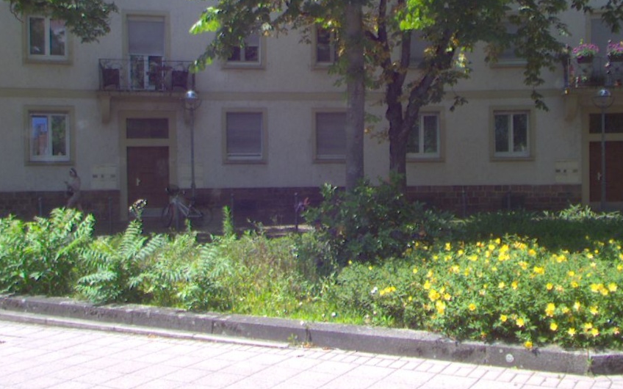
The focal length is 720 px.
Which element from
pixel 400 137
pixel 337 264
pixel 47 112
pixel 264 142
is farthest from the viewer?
pixel 264 142

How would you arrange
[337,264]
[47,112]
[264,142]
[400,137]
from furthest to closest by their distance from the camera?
[264,142]
[47,112]
[400,137]
[337,264]

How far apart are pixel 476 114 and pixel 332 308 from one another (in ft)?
62.4

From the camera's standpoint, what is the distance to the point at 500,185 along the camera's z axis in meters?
24.4

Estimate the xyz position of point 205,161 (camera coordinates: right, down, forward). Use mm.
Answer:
(-3507, -1032, 23695)

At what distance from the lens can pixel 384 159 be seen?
24.5 meters

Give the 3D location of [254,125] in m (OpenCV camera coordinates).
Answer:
(-1.91, -2.23, 24.12)

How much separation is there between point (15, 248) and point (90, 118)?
1464 cm

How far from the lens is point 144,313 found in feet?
22.8

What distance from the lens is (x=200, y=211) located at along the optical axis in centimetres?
2089

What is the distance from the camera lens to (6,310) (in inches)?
314

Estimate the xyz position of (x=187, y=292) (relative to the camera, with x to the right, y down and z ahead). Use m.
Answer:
(-1.33, 1.01, 7.69)

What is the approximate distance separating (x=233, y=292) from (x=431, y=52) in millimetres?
14227

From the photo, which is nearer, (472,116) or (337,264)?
(337,264)

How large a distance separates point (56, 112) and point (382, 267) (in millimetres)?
17673

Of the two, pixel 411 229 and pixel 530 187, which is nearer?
pixel 411 229

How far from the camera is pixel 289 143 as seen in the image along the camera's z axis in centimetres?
2415

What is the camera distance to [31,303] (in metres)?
7.79

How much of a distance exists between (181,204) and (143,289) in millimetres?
13105

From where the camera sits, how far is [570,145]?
952 inches

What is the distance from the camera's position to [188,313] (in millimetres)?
6748

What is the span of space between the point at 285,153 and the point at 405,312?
18.5m

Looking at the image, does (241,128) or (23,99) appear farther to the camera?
(241,128)
